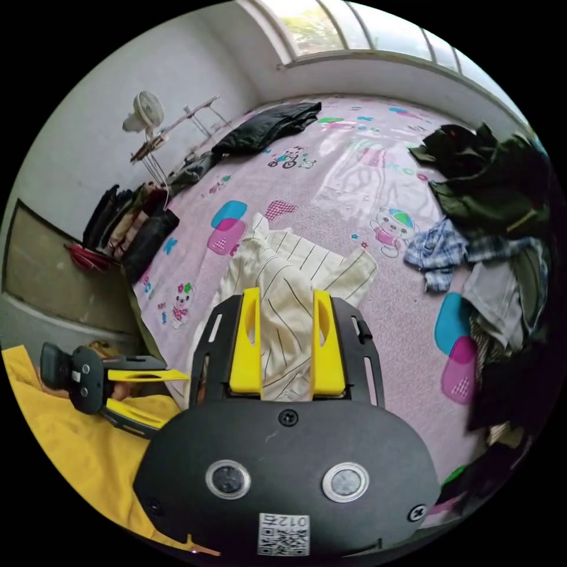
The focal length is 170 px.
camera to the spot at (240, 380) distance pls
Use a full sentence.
The camera is separated from the spot at (240, 380) by 6.1 cm.
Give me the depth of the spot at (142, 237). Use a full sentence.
The camera depth at the spot at (142, 237) is 60.7 cm.
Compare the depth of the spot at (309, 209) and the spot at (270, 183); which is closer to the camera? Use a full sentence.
In the depth comparison of the spot at (309, 209) and the spot at (270, 183), the closer one is the spot at (309, 209).
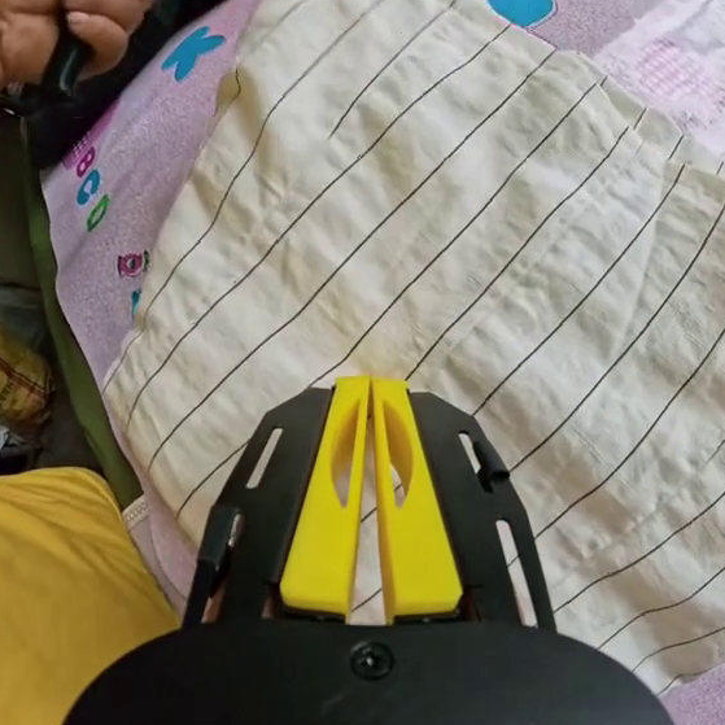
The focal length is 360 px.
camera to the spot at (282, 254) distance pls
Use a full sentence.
The camera is separated from the spot at (282, 254) by 18.5 cm.
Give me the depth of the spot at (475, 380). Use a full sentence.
The camera depth at the spot at (475, 380) is 15.6 cm.
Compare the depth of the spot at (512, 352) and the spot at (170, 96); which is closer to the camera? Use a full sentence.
In the depth comparison of the spot at (512, 352) and the spot at (170, 96), the closer one is the spot at (512, 352).
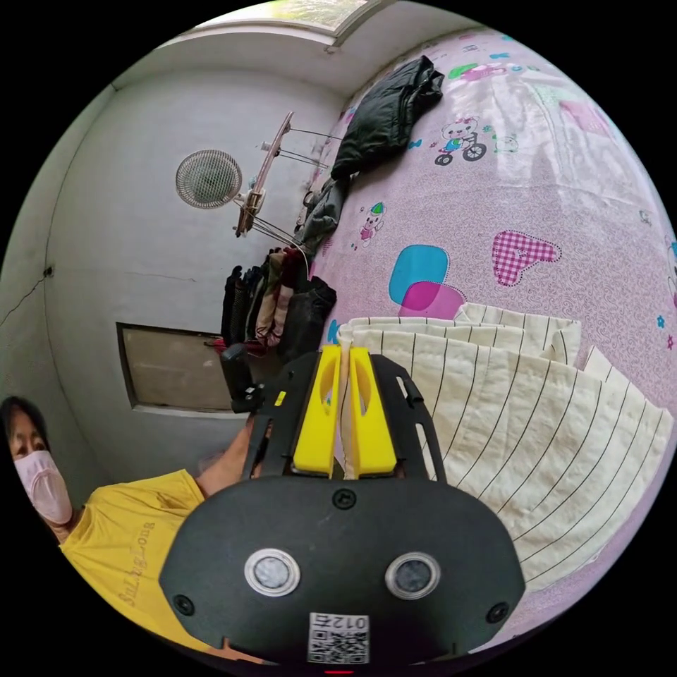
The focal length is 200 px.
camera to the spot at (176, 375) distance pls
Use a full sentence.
The camera is separated from the spot at (176, 375) by 147.8 cm.
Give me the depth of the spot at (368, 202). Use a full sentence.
The camera depth at the spot at (368, 202) is 52.4 cm.
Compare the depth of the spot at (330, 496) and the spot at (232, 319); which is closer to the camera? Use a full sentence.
In the depth comparison of the spot at (330, 496) and the spot at (232, 319), the closer one is the spot at (330, 496).
